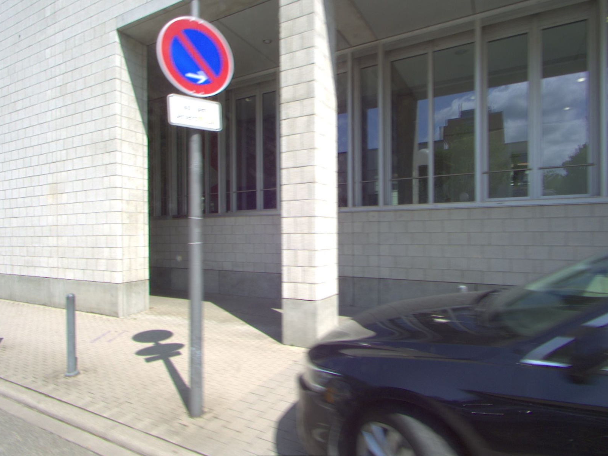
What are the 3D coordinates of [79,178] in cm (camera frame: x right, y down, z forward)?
(-419, -90, 688)

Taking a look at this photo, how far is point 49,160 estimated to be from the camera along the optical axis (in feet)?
24.1

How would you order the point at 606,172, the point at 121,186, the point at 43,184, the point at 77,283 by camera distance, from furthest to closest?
the point at 43,184, the point at 77,283, the point at 121,186, the point at 606,172

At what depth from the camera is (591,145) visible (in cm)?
579

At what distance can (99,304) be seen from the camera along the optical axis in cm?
654

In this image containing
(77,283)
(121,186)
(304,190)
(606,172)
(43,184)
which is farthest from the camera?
(43,184)

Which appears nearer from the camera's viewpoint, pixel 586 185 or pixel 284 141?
pixel 284 141

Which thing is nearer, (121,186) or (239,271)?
(121,186)

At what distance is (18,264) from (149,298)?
3.50 m

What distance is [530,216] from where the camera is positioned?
576cm

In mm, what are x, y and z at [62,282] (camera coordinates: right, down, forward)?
(-4689, 1027, 7095)

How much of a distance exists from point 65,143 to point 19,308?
3.22 metres

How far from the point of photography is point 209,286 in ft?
28.9

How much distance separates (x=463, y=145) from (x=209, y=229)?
19.1 feet

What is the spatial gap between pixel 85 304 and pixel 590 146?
8689 mm

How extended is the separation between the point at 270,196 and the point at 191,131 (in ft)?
21.6

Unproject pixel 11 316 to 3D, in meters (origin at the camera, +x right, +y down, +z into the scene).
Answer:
(-5.18, 1.51, 6.45)

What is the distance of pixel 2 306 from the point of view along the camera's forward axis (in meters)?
7.20

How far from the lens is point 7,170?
26.8 feet

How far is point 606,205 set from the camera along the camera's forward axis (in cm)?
535

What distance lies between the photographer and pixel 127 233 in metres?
6.50

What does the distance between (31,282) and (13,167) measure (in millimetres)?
2494

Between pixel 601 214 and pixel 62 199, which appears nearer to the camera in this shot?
pixel 601 214
